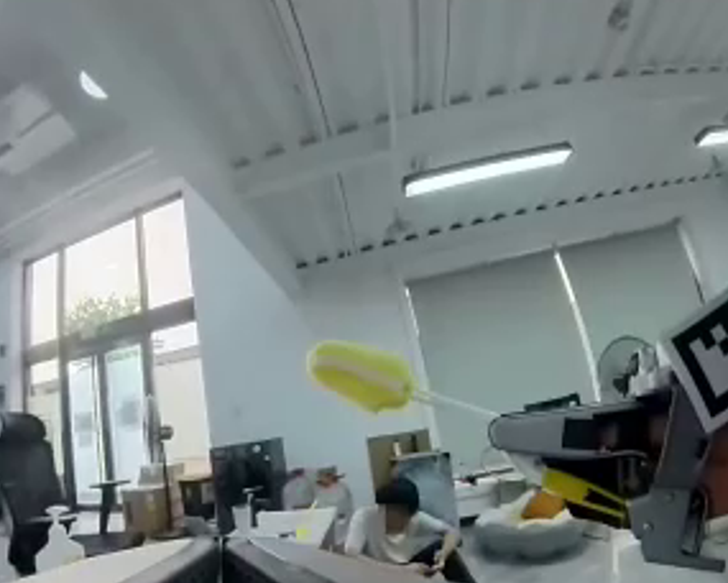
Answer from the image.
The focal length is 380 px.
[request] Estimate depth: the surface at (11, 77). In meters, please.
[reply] 3.057 m
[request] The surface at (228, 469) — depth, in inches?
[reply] 122.2 in
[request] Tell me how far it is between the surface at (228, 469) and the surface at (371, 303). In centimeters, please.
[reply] 224.8 cm
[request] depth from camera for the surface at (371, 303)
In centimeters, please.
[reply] 420.1 cm
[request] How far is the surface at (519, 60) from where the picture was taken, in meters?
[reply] 2.193 m
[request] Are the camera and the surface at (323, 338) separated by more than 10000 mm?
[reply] No
